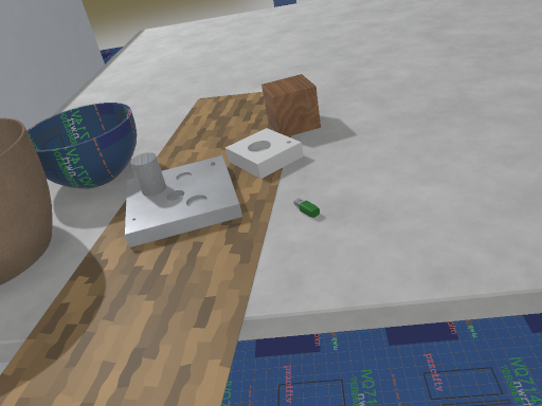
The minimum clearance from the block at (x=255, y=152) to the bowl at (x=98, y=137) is 12.6cm.
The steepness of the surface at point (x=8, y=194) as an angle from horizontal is 86°.
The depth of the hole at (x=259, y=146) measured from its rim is 1.0cm.
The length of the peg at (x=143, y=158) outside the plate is 4.4cm.
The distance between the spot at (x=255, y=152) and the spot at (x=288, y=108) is 9.7cm.
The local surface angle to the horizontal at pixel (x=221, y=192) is 0°.
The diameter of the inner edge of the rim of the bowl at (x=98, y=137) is 14.3cm.
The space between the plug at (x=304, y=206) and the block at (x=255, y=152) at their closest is 8.3cm.
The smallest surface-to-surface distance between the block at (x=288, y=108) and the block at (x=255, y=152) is 1.5cm.
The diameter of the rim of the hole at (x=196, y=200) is 2.5cm.
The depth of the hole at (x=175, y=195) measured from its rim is 0.6cm.
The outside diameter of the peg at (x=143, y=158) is 3.1cm.
